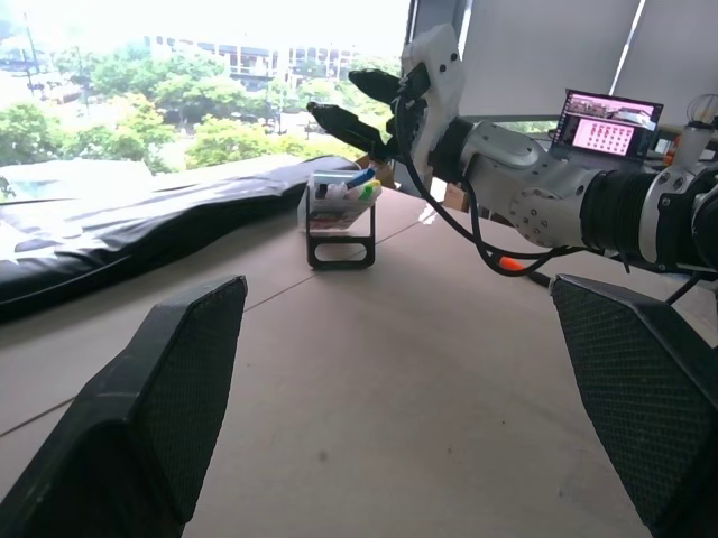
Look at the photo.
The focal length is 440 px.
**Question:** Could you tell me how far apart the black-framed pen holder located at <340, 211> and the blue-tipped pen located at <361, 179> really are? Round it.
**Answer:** 4 centimetres

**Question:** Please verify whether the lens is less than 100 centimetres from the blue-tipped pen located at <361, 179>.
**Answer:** yes

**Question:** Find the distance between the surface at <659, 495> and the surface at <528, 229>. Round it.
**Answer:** 31 centimetres

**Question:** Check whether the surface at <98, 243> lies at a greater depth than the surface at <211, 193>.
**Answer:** no

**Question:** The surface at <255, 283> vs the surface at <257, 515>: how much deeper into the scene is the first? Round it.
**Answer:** 21 centimetres

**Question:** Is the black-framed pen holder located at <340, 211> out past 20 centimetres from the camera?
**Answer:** yes

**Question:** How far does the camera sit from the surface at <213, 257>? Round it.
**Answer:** 48 centimetres

